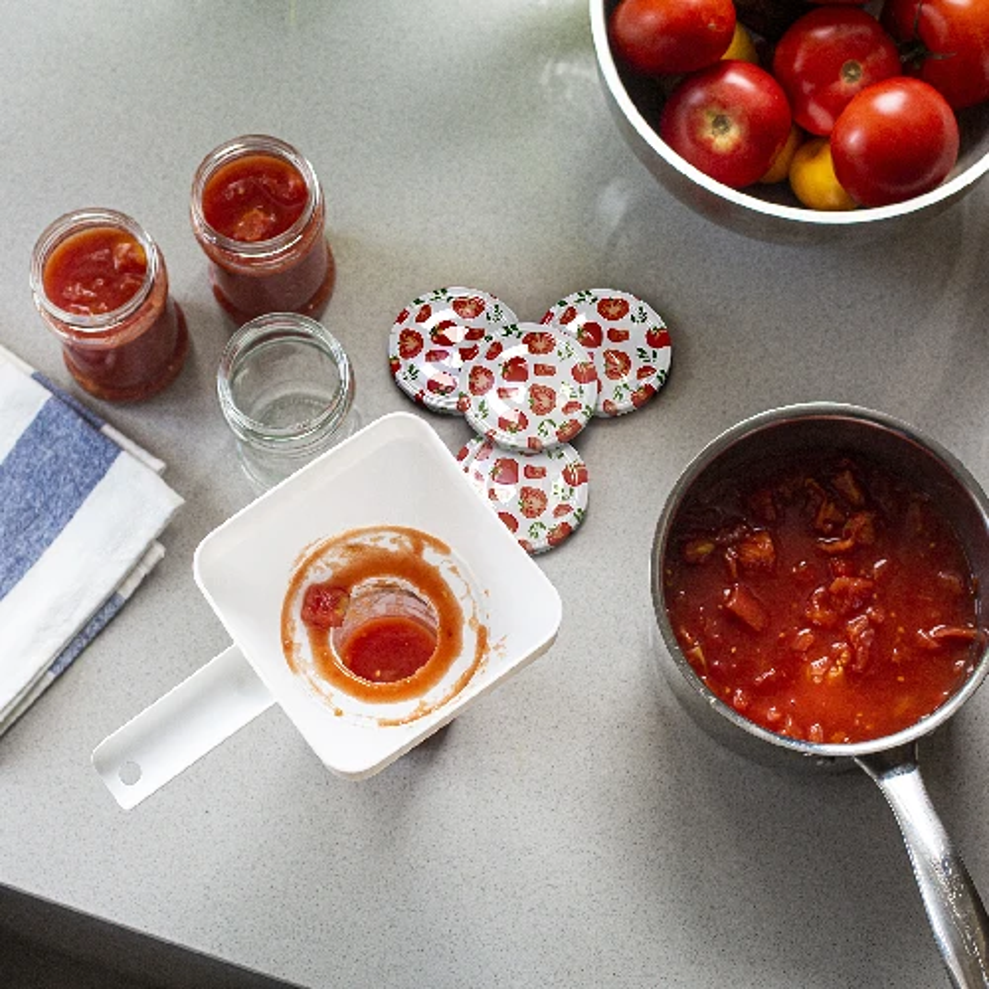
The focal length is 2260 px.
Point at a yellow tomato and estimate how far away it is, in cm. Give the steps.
Pixel: (817, 177)
Edges: (802, 145), (831, 208)
Size in the image = sqrt((831 - 802)^2 + (208 - 145)^2) = 69 px
Actual size ≈ 3.4 cm
Distance = focal length * actual size / size in the image = 2260 * 3.4 / 69 = 111.4 cm
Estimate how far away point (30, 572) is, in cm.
111.1
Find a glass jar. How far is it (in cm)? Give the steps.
Pixel: (109, 303)
Edges: (68, 214), (149, 394)
Size in the image = sqrt((149 - 68)^2 + (394 - 214)^2) = 197 px
Actual size ≈ 9.6 cm
Distance = focal length * actual size / size in the image = 2260 * 9.6 / 197 = 110.1 cm
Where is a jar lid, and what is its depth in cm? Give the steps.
Pixel: (529, 388)
Edges: (459, 404), (596, 372)
Size in the image = sqrt((596 - 459)^2 + (404 - 372)^2) = 141 px
Actual size ≈ 7.0 cm
Distance = focal length * actual size / size in the image = 2260 * 7.0 / 141 = 112.2 cm
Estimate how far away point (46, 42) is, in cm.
118.8
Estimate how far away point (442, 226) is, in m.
1.162
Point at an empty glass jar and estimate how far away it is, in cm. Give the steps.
Pixel: (285, 394)
Edges: (275, 483), (289, 313)
Size in the image = sqrt((289 - 275)^2 + (483 - 313)^2) = 171 px
Actual size ≈ 8.5 cm
Distance = focal length * actual size / size in the image = 2260 * 8.5 / 171 = 112.3 cm
